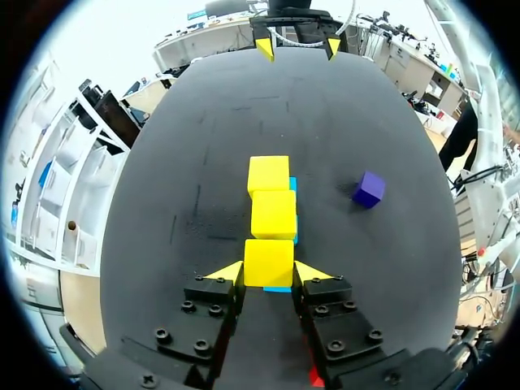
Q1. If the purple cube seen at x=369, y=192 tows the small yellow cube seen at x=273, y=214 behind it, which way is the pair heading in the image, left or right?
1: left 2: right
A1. 2

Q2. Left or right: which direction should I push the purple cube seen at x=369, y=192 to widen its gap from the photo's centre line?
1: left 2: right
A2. 2

